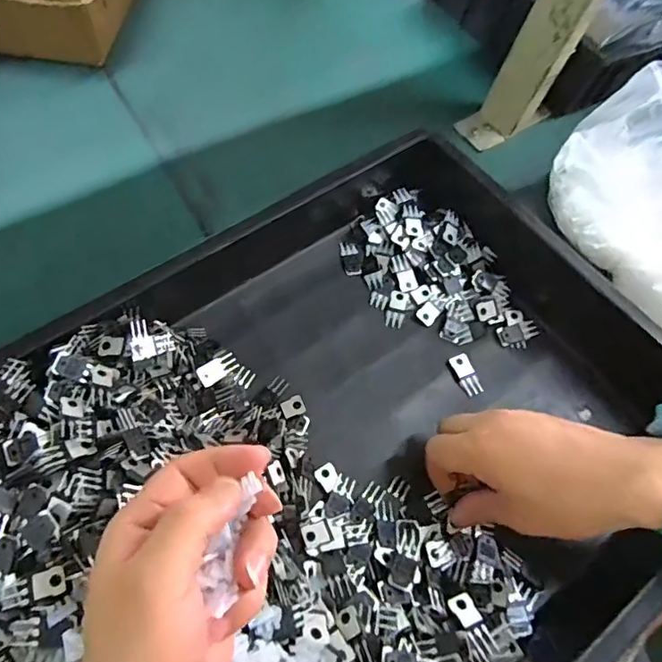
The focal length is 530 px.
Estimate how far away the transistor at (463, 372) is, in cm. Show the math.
Opposite edges: (455, 356), (475, 396)
True size ≈ 3.8 cm
Size in the image = √((475 − 455)² + (396 − 356)²) = 45 px
Depth = focal length × true size / size in the image = 530 × 3.8 / 45 = 44.8 cm
